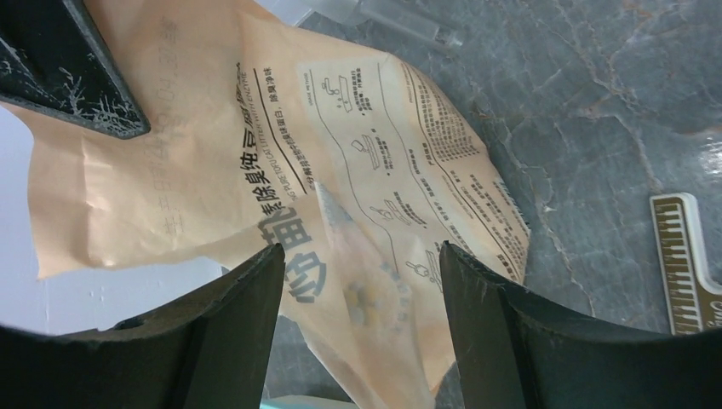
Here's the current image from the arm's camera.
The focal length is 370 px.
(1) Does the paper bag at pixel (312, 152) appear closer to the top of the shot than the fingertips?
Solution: Yes.
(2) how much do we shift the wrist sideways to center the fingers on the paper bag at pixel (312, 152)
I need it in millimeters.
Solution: 30 mm left.
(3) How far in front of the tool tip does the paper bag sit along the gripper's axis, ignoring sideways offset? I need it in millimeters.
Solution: 78 mm along the approach axis.
